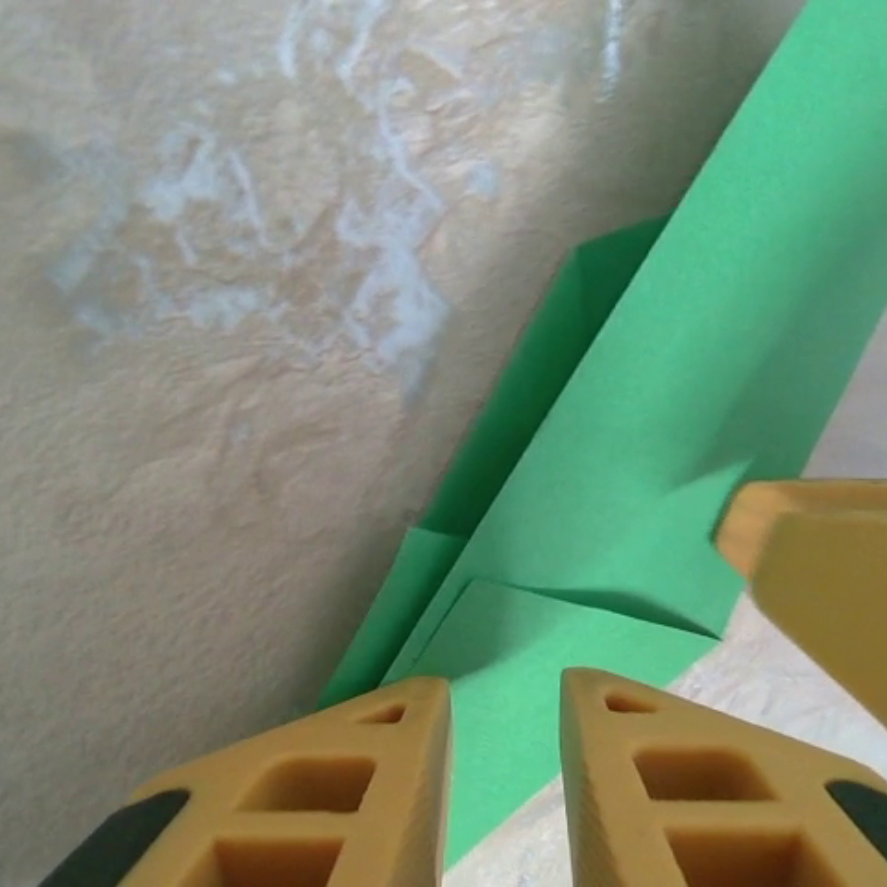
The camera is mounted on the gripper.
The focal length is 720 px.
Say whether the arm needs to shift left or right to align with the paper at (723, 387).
right

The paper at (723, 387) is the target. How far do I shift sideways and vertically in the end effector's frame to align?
right by 3.9 cm / up by 2.4 cm

